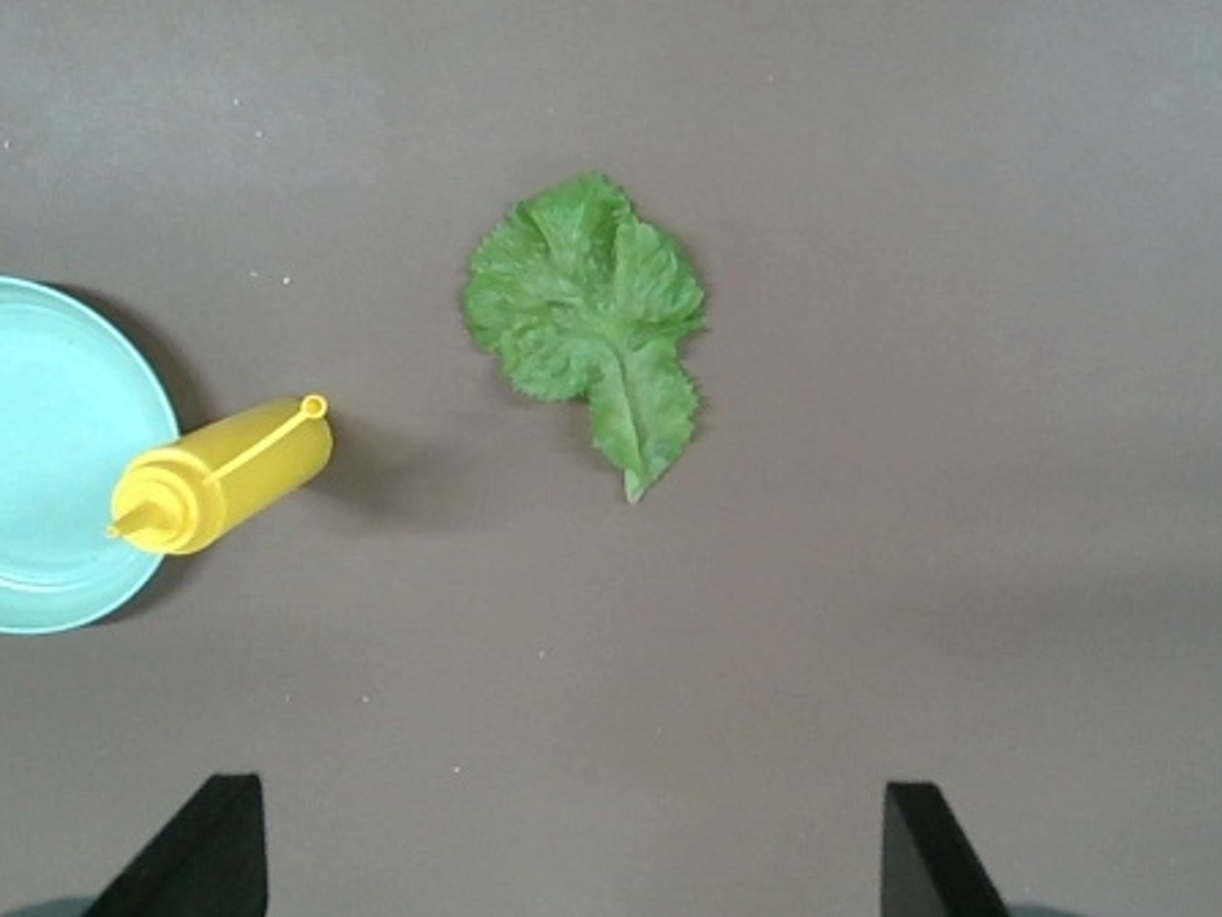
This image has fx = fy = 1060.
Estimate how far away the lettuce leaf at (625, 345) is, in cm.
55.5
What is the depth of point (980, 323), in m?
0.555
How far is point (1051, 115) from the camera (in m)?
0.535
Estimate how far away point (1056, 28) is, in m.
0.527
